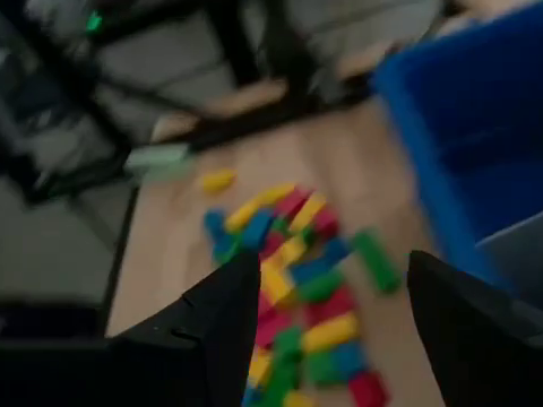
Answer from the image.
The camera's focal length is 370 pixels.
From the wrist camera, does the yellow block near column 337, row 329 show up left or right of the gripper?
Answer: right
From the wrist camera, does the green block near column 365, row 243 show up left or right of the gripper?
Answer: right
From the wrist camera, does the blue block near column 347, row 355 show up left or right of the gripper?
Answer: right
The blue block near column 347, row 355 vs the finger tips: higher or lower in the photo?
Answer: lower
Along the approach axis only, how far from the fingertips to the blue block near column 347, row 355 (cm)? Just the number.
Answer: 20.0
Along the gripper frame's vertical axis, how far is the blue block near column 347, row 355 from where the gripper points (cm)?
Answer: 22.1 down
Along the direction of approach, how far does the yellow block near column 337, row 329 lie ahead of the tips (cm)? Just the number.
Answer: 22.8
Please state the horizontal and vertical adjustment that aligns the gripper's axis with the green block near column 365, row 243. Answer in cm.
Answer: 7.7 right, 16.0 down
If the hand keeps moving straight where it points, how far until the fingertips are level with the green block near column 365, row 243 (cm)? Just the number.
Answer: 33.3
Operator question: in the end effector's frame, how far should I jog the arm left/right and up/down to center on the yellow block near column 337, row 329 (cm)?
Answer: 3.2 right, 21.1 down
